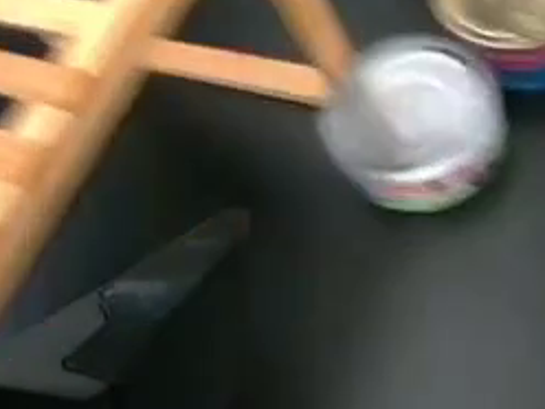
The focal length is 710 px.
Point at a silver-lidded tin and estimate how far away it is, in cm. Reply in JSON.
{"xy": [416, 117], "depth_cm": 33.8}
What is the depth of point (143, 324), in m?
0.07
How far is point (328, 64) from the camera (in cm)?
35.9
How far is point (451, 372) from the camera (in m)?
0.30
